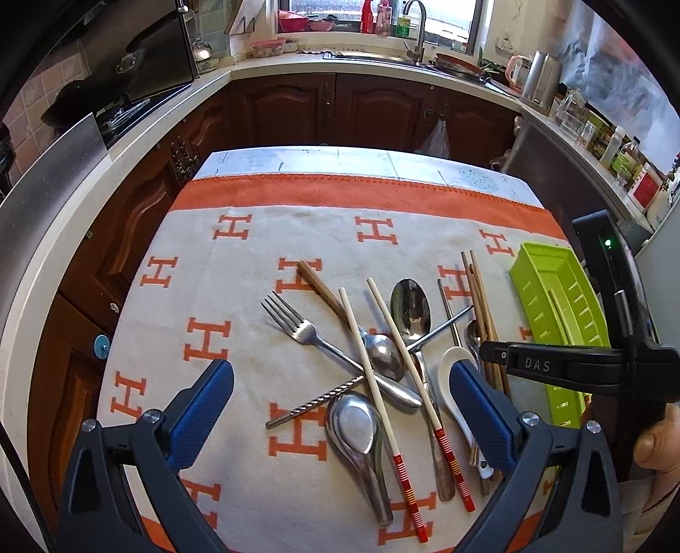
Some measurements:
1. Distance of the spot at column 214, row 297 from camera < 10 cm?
No.
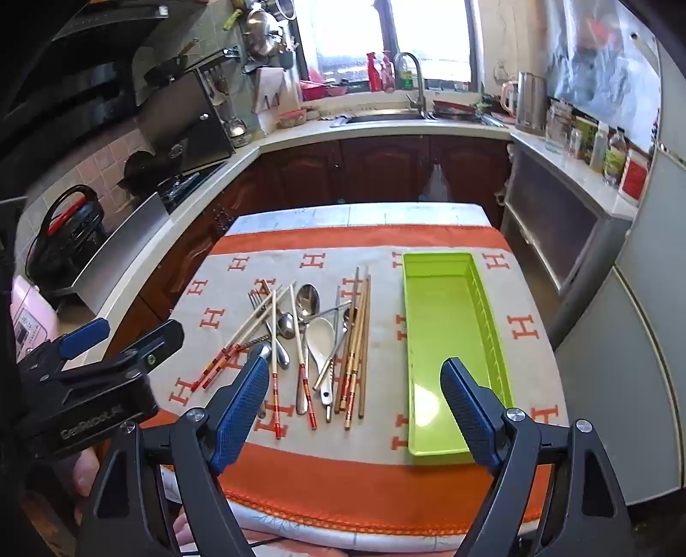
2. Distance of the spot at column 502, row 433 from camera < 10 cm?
Yes.
